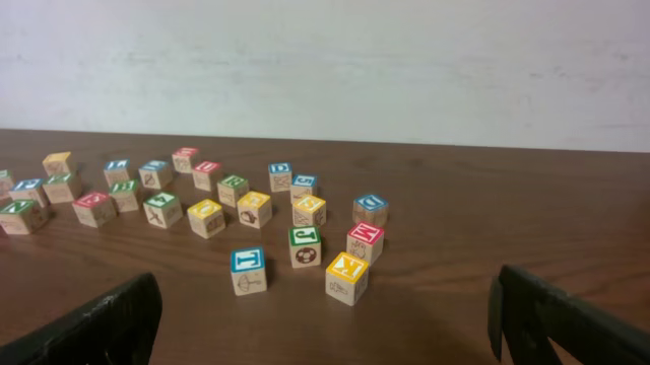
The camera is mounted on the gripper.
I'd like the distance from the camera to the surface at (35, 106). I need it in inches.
In camera coordinates, the surface at (35, 106) has a depth of 25.9 inches.
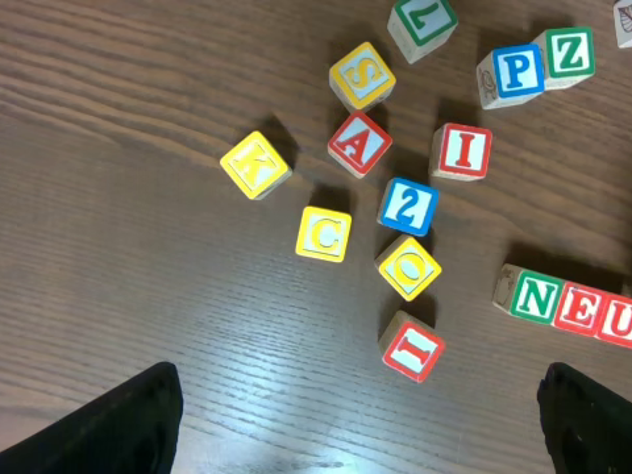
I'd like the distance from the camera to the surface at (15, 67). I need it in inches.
In camera coordinates, the surface at (15, 67) has a depth of 11.4 inches.
